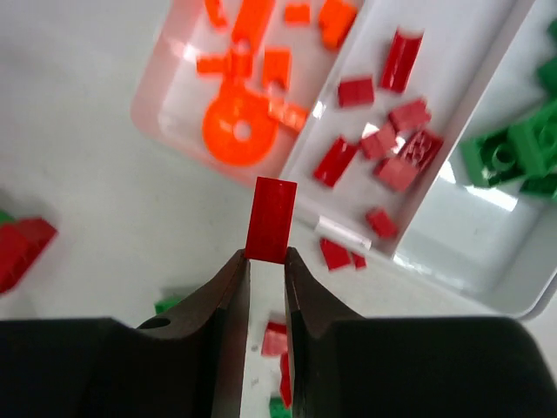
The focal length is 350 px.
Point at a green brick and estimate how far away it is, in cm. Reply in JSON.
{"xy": [490, 157], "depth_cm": 19.8}
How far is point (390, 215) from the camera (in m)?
0.229
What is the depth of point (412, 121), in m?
0.208
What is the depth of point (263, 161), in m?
0.234
